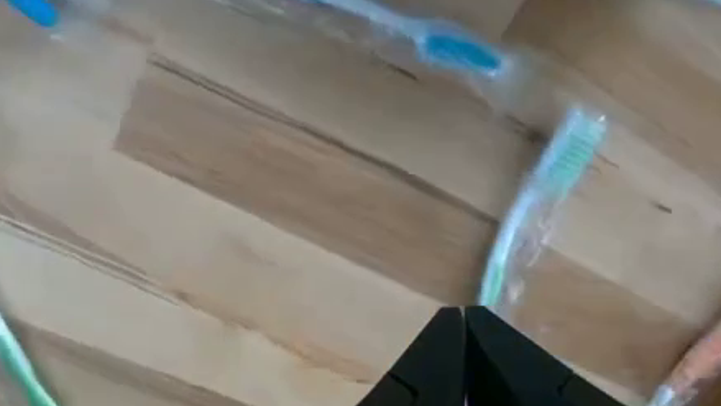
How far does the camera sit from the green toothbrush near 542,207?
0.207 m
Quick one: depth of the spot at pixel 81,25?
0.187 m
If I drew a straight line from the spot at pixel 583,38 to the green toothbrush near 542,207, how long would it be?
0.065 m
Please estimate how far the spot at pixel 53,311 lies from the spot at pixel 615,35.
0.242 m
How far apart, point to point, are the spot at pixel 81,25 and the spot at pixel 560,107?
0.166 m
